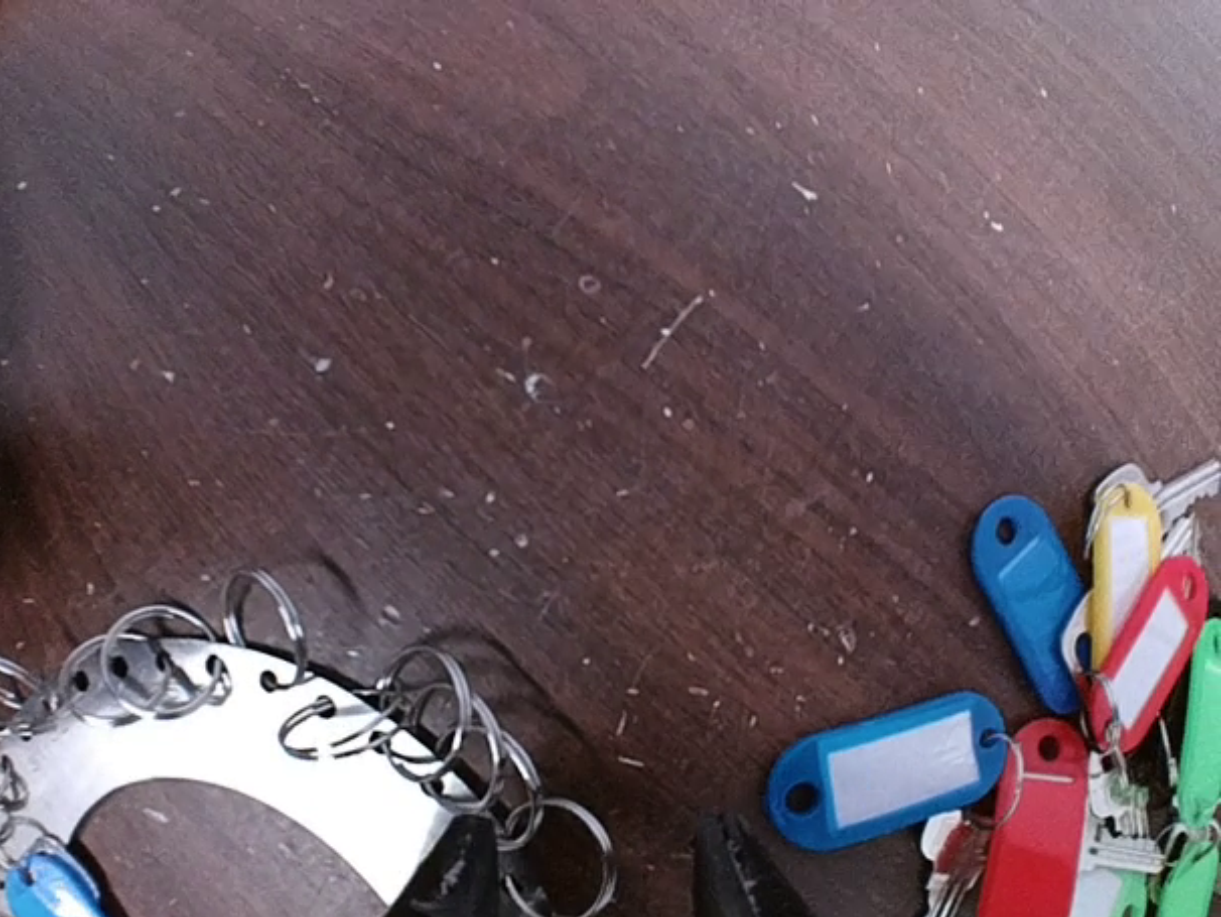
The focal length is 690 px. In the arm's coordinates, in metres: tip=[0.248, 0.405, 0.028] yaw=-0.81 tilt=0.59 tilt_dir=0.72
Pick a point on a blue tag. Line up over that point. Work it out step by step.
Blue tag: pixel (55, 897)
Going straight down, the gripper lands at: (593, 813)
Offset right in the picture ≈ -0.118 m
Offset up in the picture ≈ -0.033 m
Picture right, in the arm's axes = (cos(yaw), sin(yaw)) = (cos(-0.81), sin(-0.81)) = (0.689, -0.724)
Picture up, in the arm's axes = (-sin(yaw), cos(yaw)) = (0.724, 0.689)
Move = offset right × picture right + offset up × picture up = -0.118 × (0.689, -0.724) + (-0.033) × (0.724, 0.689) = (-0.105, 0.063) m
Goal = tip + move = (0.248, 0.405) + (-0.105, 0.063) = (0.143, 0.468) m
Distance to move = √((-0.105)² + 0.063²) = 0.122 m
Lined up before moving (within 0.02 m)? 0.122 ≥ 0.02, so no
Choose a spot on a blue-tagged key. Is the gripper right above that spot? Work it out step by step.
Blue-tagged key: pixel (851, 784)
Going straight down, the gripper lands at: (593, 813)
Offset right in the picture ≈ 0.046 m
Offset up in the picture ≈ 0.003 m
Picture right, in the arm's axes = (cos(yaw), sin(yaw)) = (cos(-0.81), sin(-0.81)) = (0.689, -0.724)
Picture up, in the arm's axes = (-sin(yaw), cos(yaw)) = (0.724, 0.689)
Move = offset right × picture right + offset up × picture up = 0.046 × (0.689, -0.724) + 0.003 × (0.724, 0.689) = (0.034, -0.031) m
Goal = tip + move = (0.248, 0.405) + (0.034, -0.031) = (0.282, 0.374) m
Distance to move = √(0.034² + (-0.031)²) = 0.046 m
Lined up (within 0.02 m)? 0.046 ≥ 0.02, so no
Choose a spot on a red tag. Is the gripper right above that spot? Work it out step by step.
Red tag: pixel (1030, 877)
Going straight down, the gripper lands at: (593, 813)
Offset right in the picture ≈ 0.083 m
Offset up in the picture ≈ -0.021 m
Picture right, in the arm's axes = (cos(yaw), sin(yaw)) = (cos(-0.81), sin(-0.81)) = (0.689, -0.724)
Picture up, in the arm's axes = (-sin(yaw), cos(yaw)) = (0.724, 0.689)
Move = offset right × picture right + offset up × picture up = 0.083 × (0.689, -0.724) + (-0.021) × (0.724, 0.689) = (0.042, -0.075) m
Goal = tip + move = (0.248, 0.405) + (0.042, -0.075) = (0.290, 0.330) m
Distance to move = √(0.042² + (-0.075)²) = 0.086 m
Lined up (within 0.02 m)? 0.086 ≥ 0.02, so no
